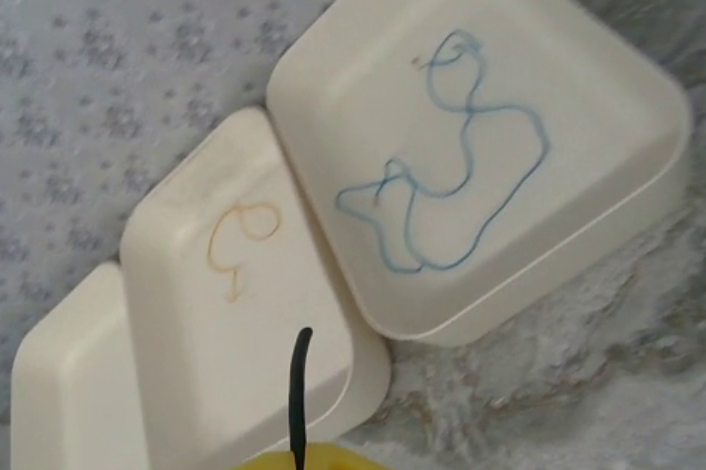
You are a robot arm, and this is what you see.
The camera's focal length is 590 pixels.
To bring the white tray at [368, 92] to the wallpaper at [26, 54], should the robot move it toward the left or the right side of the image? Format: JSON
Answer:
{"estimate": "left"}
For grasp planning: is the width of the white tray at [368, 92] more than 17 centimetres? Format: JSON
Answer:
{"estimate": true}
